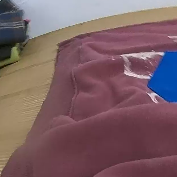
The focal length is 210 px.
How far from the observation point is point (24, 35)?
2.000 ft

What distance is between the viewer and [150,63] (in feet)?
0.98

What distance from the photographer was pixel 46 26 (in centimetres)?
79.9

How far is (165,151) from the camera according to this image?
0.508 feet

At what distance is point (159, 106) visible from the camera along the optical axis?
6.90 inches

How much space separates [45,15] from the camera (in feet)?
2.55

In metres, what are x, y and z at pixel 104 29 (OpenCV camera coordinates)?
(0.039, -0.154, 0.535)

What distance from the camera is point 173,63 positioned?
0.948ft

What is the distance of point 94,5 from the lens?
74.4cm

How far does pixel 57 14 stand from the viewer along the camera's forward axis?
0.77 metres
